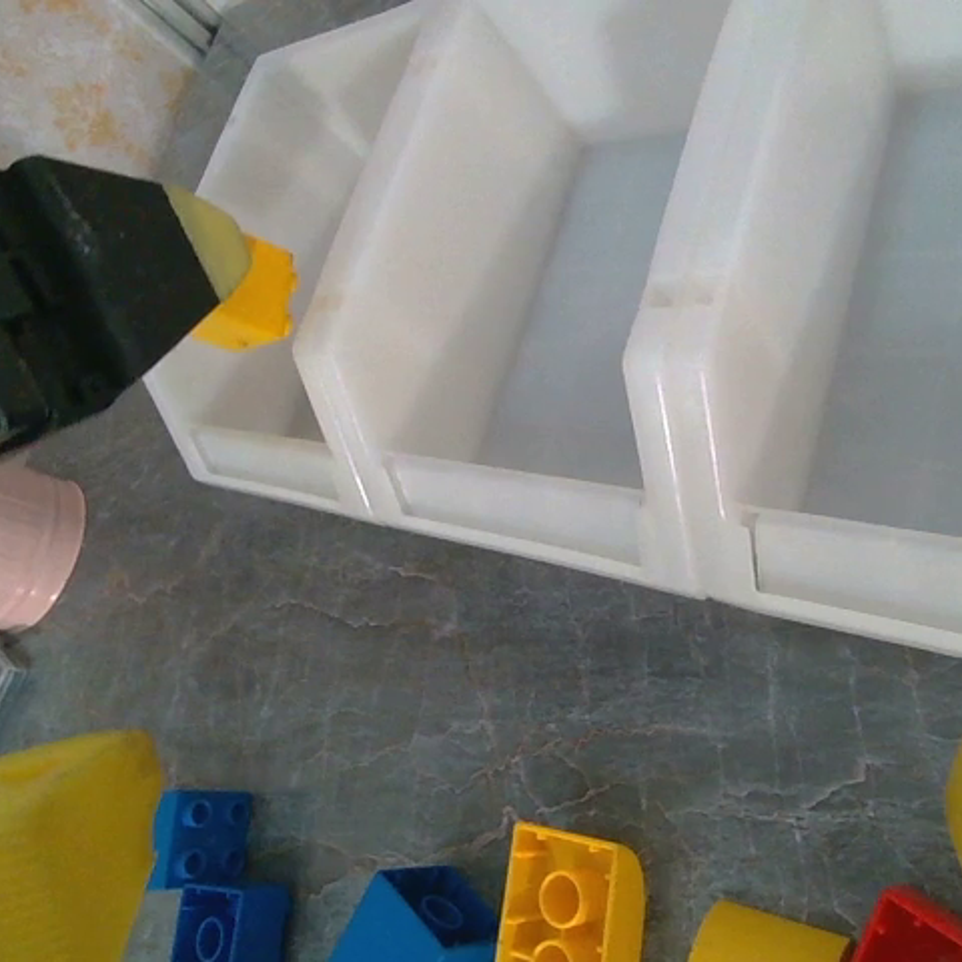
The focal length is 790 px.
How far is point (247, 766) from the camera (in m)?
0.30
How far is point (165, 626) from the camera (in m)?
0.36
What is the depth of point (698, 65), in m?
0.26
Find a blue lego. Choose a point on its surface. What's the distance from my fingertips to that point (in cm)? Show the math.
Where the fingertips would meet: pixel (556, 769), depth: about 9.3 cm
Blue lego: pixel (199, 826), depth: about 27.3 cm
Forward = object depth - fingertip depth = 27.3 - 9.3 = 18.0 cm
Right of the fingertips: about -12.5 cm
Down from the fingertips: about 8.9 cm
Straight-line distance = sqrt(forward^2 + right^2 + down^2) = sqrt(18.0^2 + (-12.5)^2 + 8.9^2) = 23.7 cm
